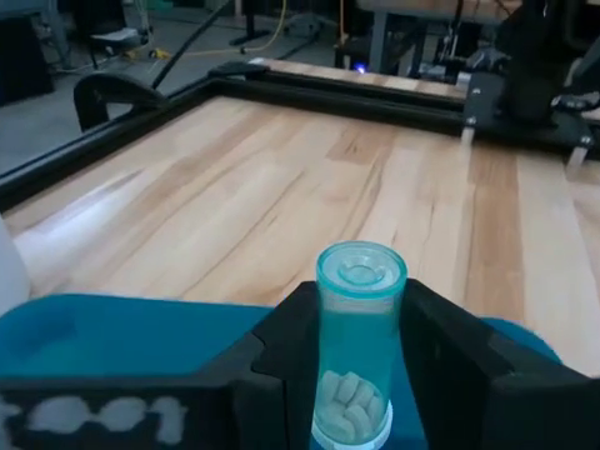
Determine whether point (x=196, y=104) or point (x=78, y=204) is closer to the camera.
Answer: point (x=78, y=204)
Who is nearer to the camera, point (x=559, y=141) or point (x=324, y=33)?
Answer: point (x=559, y=141)
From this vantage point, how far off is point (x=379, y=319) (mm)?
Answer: 93
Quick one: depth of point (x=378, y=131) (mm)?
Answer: 432
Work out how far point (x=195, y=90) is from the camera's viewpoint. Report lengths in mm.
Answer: 484
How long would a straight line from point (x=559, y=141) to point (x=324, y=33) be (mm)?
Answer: 3687
